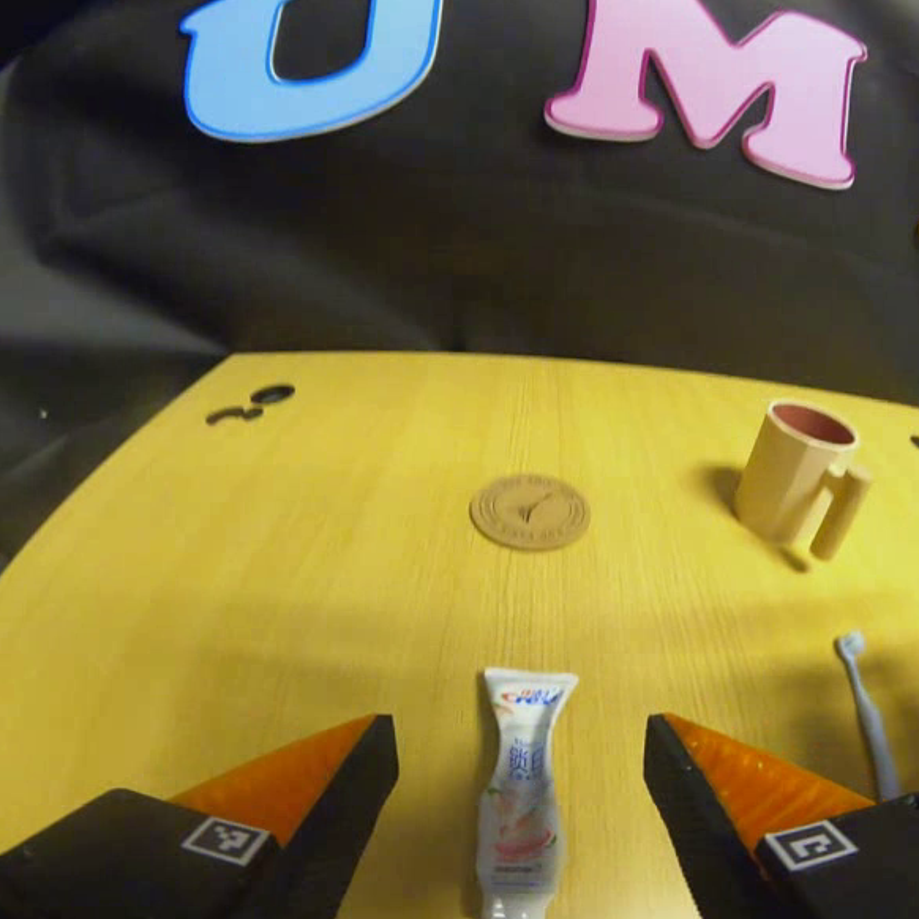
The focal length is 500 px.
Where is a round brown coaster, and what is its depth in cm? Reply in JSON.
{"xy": [529, 513], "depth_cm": 37.8}
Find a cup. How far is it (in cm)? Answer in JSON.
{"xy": [795, 474], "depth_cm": 33.3}
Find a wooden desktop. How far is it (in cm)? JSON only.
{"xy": [277, 586], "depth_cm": 30.0}
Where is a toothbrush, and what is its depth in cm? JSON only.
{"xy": [866, 711], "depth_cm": 24.2}
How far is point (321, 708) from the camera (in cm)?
23.6
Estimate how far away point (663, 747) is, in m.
0.126
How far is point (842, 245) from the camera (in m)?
0.447
